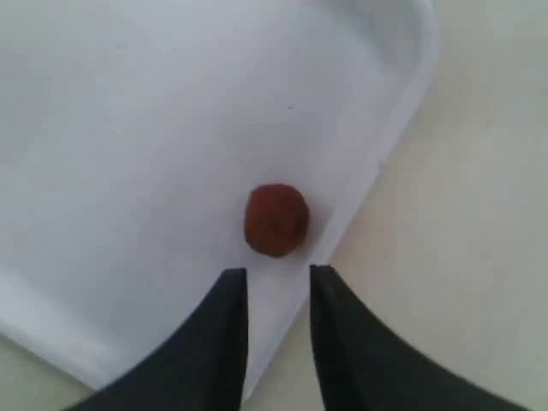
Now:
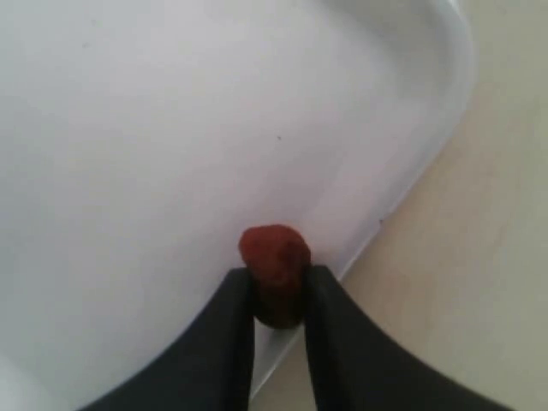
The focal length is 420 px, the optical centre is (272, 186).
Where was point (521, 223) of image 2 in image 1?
[457, 179]
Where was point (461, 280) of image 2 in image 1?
[411, 225]
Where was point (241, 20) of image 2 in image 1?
[233, 17]
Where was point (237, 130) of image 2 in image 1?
[231, 107]
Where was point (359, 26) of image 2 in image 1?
[328, 22]
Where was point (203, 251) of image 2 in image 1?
[204, 206]
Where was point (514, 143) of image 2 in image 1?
[451, 115]
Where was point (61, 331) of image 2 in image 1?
[87, 273]
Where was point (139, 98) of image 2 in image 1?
[151, 80]
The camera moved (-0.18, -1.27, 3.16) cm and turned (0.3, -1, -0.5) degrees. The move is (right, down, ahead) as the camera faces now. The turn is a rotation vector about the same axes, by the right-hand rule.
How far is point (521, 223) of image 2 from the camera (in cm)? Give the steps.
Same point in image 1: (457, 179)
Lens distortion: small
With the camera's turn undone = (457, 179) rotated by (-0.3, 1, 0.5) degrees = (466, 183)
Parallax in x = 466 − 521 = -55 px
Pixels from centre = 466 − 272 = 194 px
Depth = (focal length × move right − pixels from centre × move ahead) / parallax = (420 × (-0.18) − 194 × 3.16) / (-55) = (-75.6 − 613.04) / (-55) = -688.64 / (-55) = 12.5 cm
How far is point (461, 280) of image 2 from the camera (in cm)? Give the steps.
Same point in image 1: (411, 225)
Lens distortion: small
With the camera's turn undone = (411, 225) rotated by (-0.3, 1, 0.5) degrees = (419, 229)
Parallax in y = 229 − 280 = -51 px
Pixels from centre = 229 − 186 = 43 px
Depth = (focal length × move down − pixels from centre × move ahead) / parallax = (420 × (-1.27) − 43 × 3.16) / (-51) = (-533.4 − 135.88) / (-51) = -669.28 / (-51) = 13.1 cm
